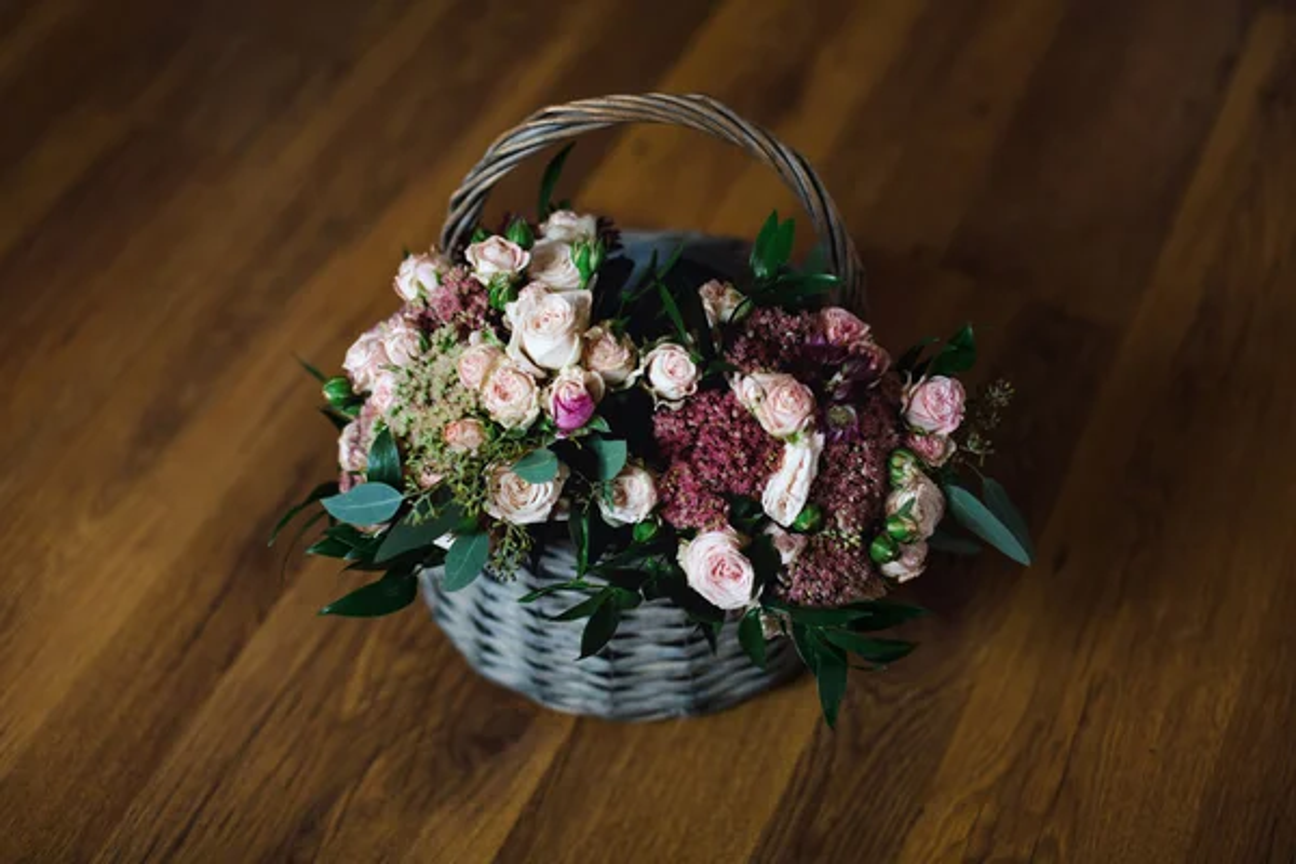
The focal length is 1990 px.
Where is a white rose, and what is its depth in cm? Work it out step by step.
Pixel: (793, 478)
Endpoints: (774, 519), (815, 433)
Apparent size = √((815 - 774)² + (519 - 433)²) = 95 px
Actual size ≈ 5.1 cm
Distance from the camera = focal length · actual size / apparent size = 1990 · 5.1 / 95 = 106.8 cm
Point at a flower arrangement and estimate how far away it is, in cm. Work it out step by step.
Pixel: (653, 443)
Endpoints: (322, 385), (1022, 521)
Apparent size = √((1022 - 322)² + (521 - 385)²) = 713 px
Actual size ≈ 39.2 cm
Distance from the camera = focal length · actual size / apparent size = 1990 · 39.2 / 713 = 109.4 cm
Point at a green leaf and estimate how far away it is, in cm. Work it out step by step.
Pixel: (376, 599)
Endpoints: (320, 614), (417, 586)
Apparent size = √((417 - 320)² + (614 - 586)²) = 101 px
Actual size ≈ 5.7 cm
Distance from the camera = focal length · actual size / apparent size = 1990 · 5.7 / 101 = 112.3 cm
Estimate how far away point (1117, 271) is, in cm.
159.9
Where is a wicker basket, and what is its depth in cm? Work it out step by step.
Pixel: (649, 629)
Endpoints: (597, 716), (666, 98)
Apparent size = √((666 - 597)² + (716 - 98)²) = 622 px
Actual size ≈ 38.8 cm
Distance from the camera = focal length · actual size / apparent size = 1990 · 38.8 / 622 = 124.1 cm
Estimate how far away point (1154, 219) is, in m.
1.64
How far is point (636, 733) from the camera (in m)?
1.31
